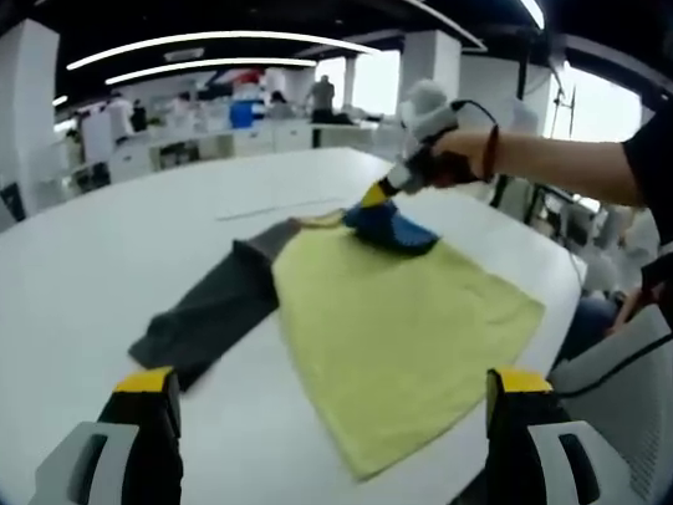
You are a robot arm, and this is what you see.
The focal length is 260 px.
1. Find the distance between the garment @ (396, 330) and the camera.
29.2 centimetres
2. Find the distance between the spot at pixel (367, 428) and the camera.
19.0 centimetres
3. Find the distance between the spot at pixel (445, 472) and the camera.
15.0 centimetres
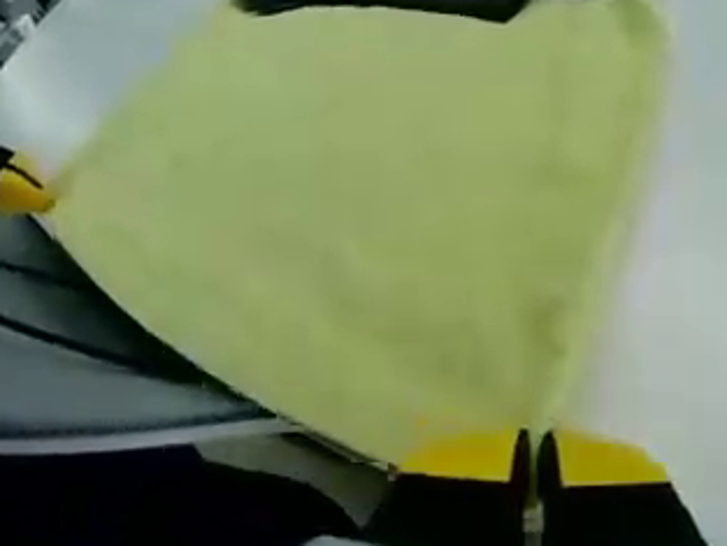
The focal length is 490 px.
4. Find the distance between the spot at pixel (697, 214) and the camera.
12.7 centimetres
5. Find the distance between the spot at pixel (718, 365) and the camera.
10.6 centimetres
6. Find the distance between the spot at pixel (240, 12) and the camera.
33.5 centimetres
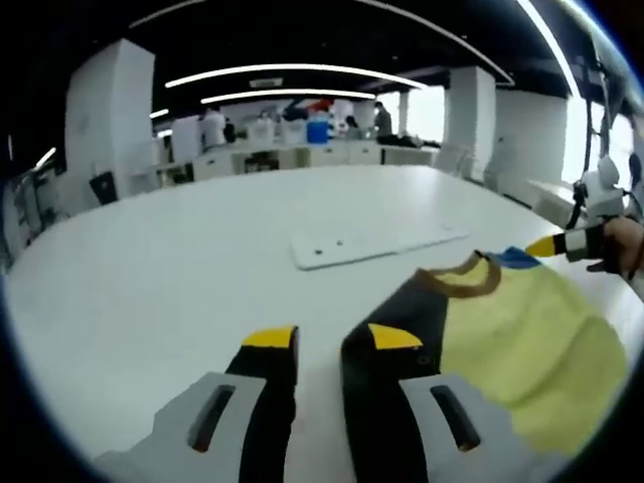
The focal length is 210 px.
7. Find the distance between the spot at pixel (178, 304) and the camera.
17.7 centimetres
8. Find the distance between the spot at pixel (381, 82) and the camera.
507.4 centimetres
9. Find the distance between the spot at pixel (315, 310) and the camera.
18.8 centimetres
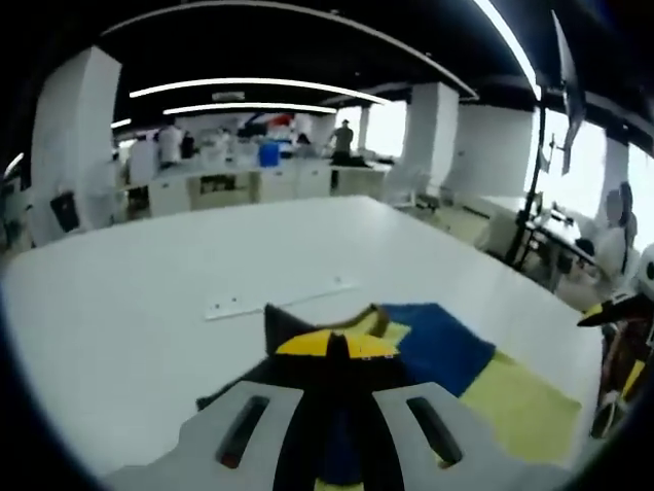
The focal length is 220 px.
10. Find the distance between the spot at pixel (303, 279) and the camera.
42.0 centimetres
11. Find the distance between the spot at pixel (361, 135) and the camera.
566.5 centimetres
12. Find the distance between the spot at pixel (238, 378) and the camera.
21.4 centimetres
